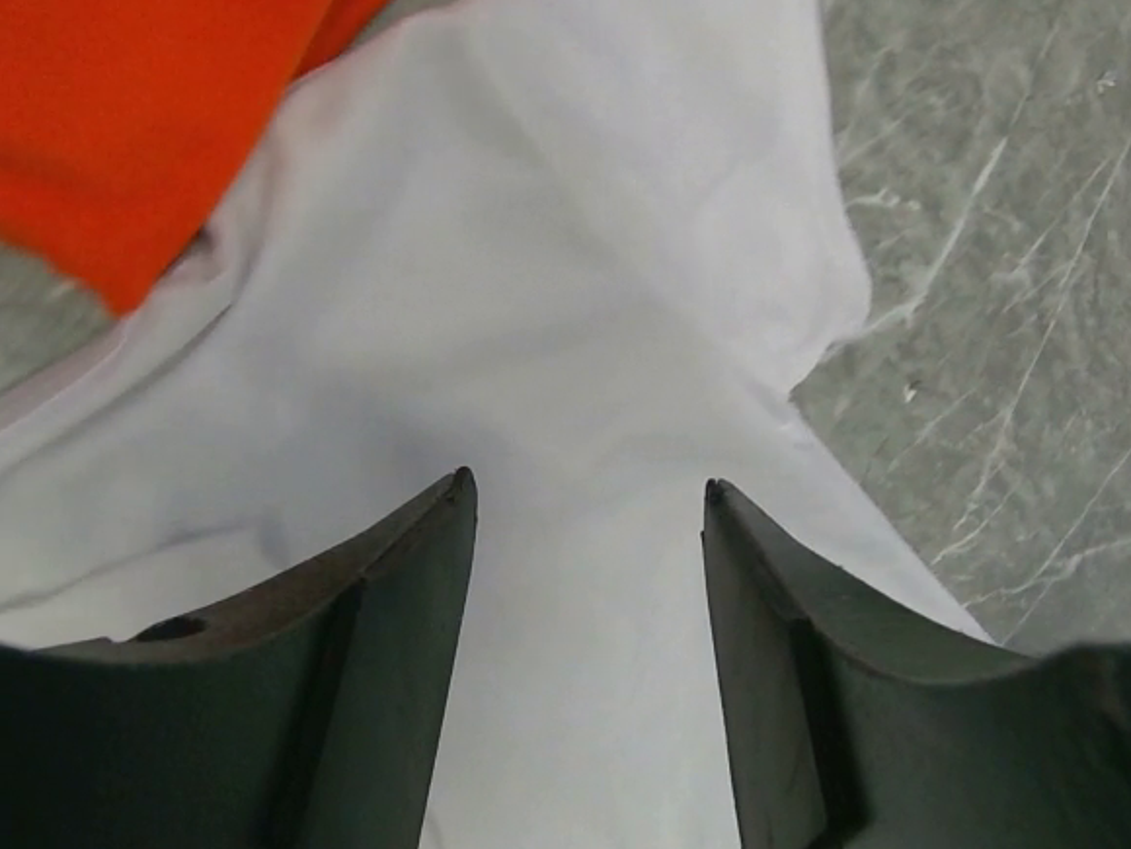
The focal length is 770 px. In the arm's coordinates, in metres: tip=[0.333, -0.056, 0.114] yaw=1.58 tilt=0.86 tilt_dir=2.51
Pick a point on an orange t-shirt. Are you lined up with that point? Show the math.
Orange t-shirt: at (149, 45)
Going straight down, the gripper lands at: (407, 394)
Error right in the picture: about -0.061 m
Error up in the picture: about 0.087 m
Picture right, in the arm's axes = (cos(yaw), sin(yaw)) = (cos(1.58), sin(1.58)) = (-0.009, 1.000)
Picture up, in the arm's axes = (-sin(yaw), cos(yaw)) = (-1.000, -0.009)
Move = error right * picture right + error up * picture up = -0.061 * (-0.009, 1.000) + 0.087 * (-1.000, -0.009) = (-0.086, -0.062) m
Target = tip + move = (0.333, -0.056) + (-0.086, -0.062) = (0.247, -0.118) m
Distance to move = sqrt((-0.086)^2 + (-0.062)^2) = 0.106 m
Lined up (within 0.02 m)? 0.106 >= 0.02, so no
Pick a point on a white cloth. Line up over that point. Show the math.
White cloth: at (535, 246)
Going straight down, the gripper lands at: (407, 394)
Error right in the picture: about 0.042 m
Error up in the picture: about 0.044 m
Picture right, in the arm's axes = (cos(yaw), sin(yaw)) = (cos(1.58), sin(1.58)) = (-0.009, 1.000)
Picture up, in the arm's axes = (-sin(yaw), cos(yaw)) = (-1.000, -0.009)
Move = error right * picture right + error up * picture up = 0.042 * (-0.009, 1.000) + 0.044 * (-1.000, -0.009) = (-0.044, 0.042) m
Target = tip + move = (0.333, -0.056) + (-0.044, 0.042) = (0.289, -0.014) m
Distance to move = sqrt((-0.044)^2 + 0.042^2) = 0.061 m
Lined up to begin with (within 0.02 m)? 0.061 >= 0.02, so no
